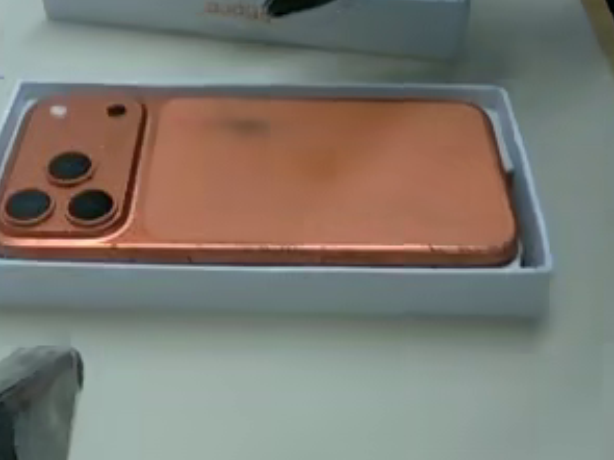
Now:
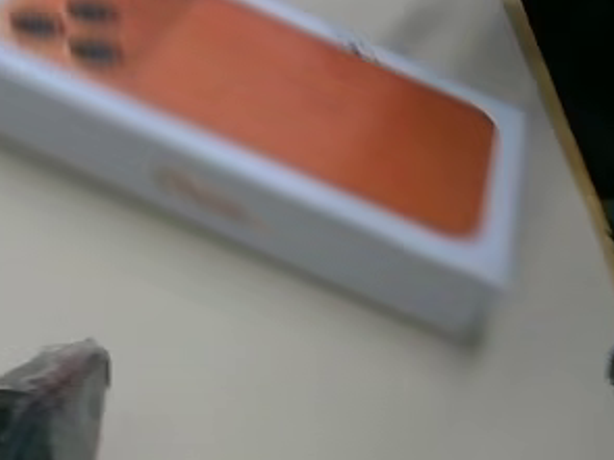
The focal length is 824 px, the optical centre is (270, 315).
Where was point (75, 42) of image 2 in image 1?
moved
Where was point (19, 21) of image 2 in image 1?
moved
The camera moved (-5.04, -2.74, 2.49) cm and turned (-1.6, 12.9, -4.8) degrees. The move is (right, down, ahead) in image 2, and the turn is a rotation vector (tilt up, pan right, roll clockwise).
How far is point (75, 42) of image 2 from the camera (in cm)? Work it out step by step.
In image 1: it moved, so can't triangulate
Depth ≈ 21.4 cm
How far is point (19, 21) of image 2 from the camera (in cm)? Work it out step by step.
In image 1: it moved, so can't triangulate
Depth ≈ 21.4 cm
